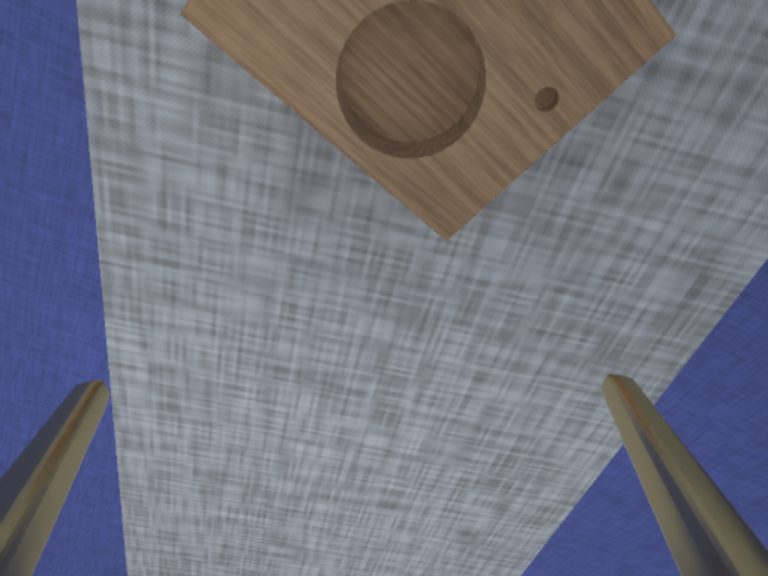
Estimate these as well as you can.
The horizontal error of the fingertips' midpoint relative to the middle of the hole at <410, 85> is 3.7 cm.
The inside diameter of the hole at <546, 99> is 0.6 cm.
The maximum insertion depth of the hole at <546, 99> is 0.4 cm.
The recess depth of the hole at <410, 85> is 1.5 cm.
